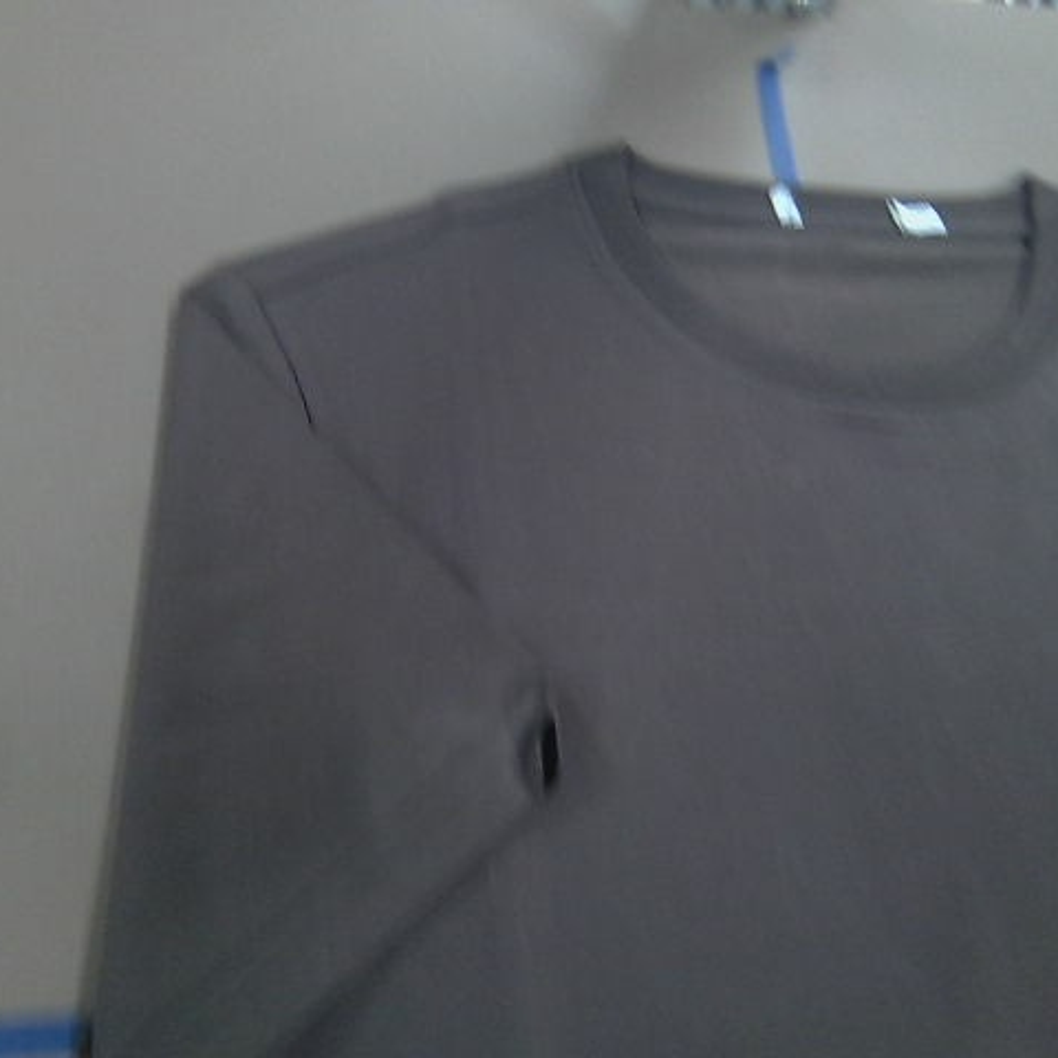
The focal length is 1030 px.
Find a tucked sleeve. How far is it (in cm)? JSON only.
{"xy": [338, 739], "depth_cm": 28.0}
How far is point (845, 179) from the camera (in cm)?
39.9
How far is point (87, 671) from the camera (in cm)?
28.1
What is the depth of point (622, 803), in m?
0.29
